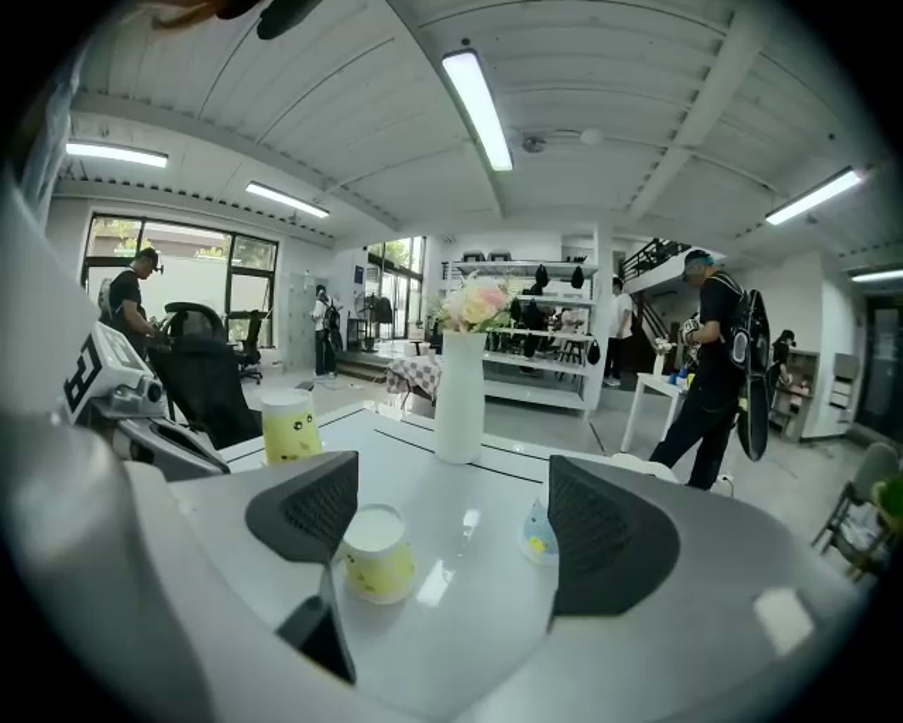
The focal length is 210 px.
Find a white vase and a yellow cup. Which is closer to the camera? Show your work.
White vase: at (462, 390), depth ≈ 35.7 cm
Yellow cup: at (371, 523), depth ≈ 14.7 cm
Depths: 14.7 < 35.7
Closer to the camera: yellow cup
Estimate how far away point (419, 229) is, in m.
3.536
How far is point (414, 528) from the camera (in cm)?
21.7
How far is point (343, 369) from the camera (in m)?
3.784
